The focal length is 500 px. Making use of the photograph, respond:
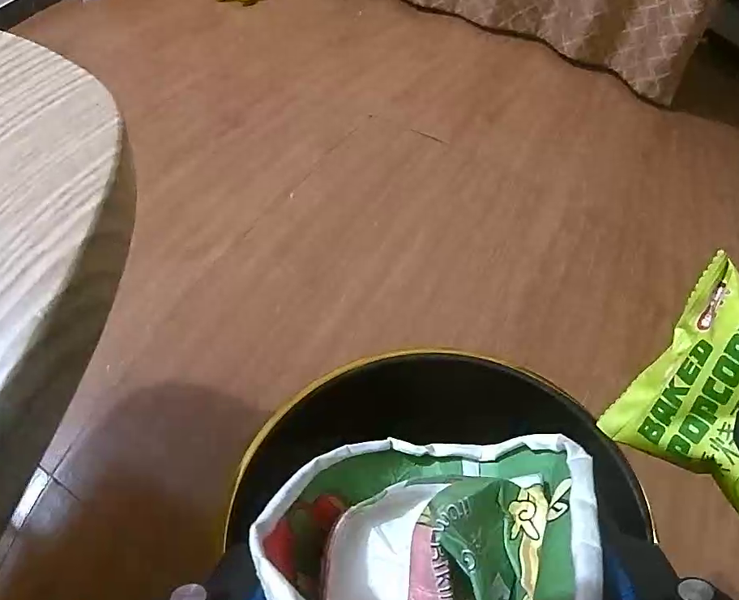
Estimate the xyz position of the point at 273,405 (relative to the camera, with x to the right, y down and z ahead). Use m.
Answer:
(-0.109, 0.114, 0.542)

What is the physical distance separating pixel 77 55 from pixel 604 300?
4.688 ft

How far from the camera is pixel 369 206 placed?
2.500 feet

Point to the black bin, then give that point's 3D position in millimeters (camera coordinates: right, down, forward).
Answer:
[292, 406], at (-42, 56, 261)

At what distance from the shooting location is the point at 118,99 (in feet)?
3.064

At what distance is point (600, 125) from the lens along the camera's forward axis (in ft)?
3.494

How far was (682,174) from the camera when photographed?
1003mm

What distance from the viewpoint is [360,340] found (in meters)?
0.608

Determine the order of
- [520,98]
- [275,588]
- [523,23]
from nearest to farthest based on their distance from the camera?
1. [275,588]
2. [520,98]
3. [523,23]

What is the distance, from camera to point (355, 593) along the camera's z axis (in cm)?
7.5

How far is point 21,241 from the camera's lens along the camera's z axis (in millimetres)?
76

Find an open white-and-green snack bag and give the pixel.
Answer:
[437,495]

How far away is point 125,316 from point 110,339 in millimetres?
38

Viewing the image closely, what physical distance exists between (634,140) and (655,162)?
84 millimetres

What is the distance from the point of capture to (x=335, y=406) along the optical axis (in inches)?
11.24

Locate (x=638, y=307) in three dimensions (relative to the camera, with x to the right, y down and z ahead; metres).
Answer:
(0.419, 0.002, 0.702)

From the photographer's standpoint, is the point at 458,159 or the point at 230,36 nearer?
the point at 458,159

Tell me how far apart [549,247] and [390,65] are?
630mm

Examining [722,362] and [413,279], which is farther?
[413,279]
